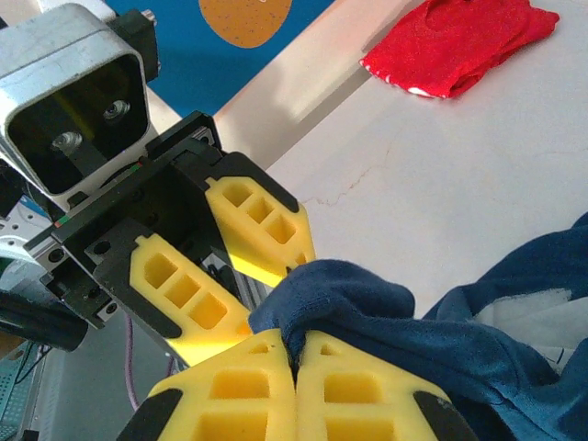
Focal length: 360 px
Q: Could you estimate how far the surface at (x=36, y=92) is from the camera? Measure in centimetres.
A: Close to 9.0 centimetres.
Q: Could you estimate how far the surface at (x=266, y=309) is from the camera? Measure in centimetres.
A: Close to 9.9 centimetres.
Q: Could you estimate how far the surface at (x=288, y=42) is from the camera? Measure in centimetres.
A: Close to 64.3 centimetres.
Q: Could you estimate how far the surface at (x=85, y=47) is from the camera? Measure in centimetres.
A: Close to 9.7 centimetres.
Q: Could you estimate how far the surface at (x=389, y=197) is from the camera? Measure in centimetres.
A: Close to 48.5 centimetres.
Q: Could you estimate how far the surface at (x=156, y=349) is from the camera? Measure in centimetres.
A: Close to 59.3 centimetres.
